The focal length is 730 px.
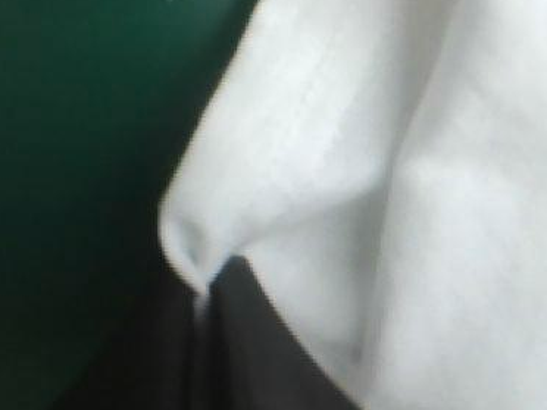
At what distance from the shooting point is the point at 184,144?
123 millimetres

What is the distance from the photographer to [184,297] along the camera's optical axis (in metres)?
0.10

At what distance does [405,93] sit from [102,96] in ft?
0.17

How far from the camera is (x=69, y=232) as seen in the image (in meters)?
0.13

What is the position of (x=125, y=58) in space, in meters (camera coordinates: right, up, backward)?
(-0.024, 0.024, -0.116)

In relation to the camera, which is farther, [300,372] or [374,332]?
[374,332]

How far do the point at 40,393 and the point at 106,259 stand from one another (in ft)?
0.10

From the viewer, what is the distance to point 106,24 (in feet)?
0.37

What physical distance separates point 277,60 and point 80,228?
0.148ft

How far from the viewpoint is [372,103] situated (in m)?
0.12

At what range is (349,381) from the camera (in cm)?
13.4

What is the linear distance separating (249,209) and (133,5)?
3.8 centimetres

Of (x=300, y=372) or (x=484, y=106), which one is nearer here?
(x=300, y=372)

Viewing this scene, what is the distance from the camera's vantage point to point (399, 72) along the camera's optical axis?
0.12 metres

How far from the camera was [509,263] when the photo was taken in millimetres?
128

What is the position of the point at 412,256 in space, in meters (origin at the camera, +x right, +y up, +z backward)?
(0.023, -0.008, -0.125)

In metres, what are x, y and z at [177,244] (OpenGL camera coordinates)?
(-0.016, -0.007, -0.120)

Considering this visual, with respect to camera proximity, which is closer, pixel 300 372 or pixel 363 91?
pixel 300 372

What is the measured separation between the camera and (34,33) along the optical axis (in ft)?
0.37

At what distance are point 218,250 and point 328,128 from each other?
27mm

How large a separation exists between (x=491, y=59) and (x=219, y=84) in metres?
0.04
